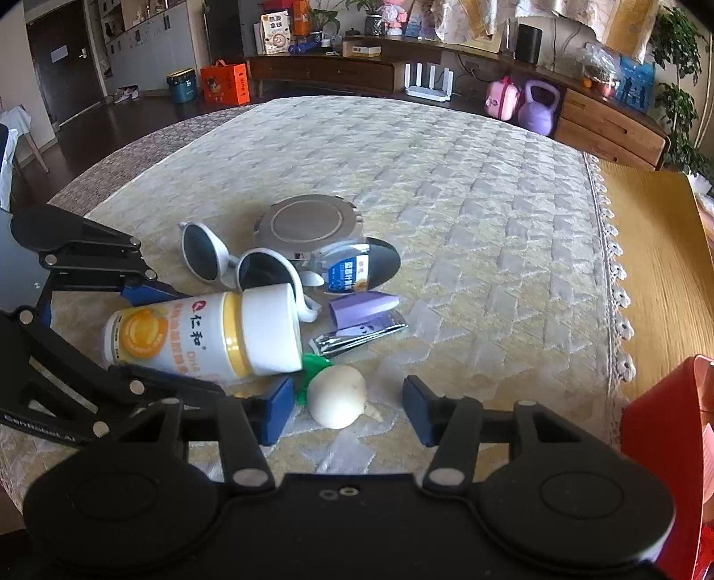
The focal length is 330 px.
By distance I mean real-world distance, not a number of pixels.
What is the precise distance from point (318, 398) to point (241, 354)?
0.040m

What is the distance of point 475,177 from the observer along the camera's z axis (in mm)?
306

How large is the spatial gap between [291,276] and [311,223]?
0.056 m

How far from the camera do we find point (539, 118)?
1125 mm

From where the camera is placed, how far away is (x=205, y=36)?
1882mm

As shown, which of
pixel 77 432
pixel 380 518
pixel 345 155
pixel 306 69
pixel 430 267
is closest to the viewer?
pixel 380 518

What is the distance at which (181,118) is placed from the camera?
1920mm

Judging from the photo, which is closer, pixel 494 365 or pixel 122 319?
pixel 122 319

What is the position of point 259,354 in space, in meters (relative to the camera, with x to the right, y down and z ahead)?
(-0.041, 0.022, 0.144)

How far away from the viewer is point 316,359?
0.163 metres

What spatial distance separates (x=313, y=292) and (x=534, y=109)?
151.2 centimetres

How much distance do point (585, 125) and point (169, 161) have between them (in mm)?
1505

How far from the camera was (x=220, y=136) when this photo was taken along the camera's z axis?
39.2 cm

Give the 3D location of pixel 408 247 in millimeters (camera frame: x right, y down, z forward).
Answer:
(42, -42, 238)

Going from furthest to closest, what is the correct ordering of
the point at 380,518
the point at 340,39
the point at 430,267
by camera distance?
the point at 340,39 → the point at 430,267 → the point at 380,518

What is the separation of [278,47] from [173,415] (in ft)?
8.048

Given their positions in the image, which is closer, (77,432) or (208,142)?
(77,432)

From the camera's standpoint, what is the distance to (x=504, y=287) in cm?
21.3

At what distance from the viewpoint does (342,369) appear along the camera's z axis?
15.3 cm

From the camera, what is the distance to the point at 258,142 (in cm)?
36.8

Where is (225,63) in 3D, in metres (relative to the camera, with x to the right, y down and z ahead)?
(-0.962, -1.844, 1.917)

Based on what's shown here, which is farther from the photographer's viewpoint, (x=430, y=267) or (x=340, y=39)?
(x=340, y=39)

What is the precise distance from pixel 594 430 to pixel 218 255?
0.254 metres
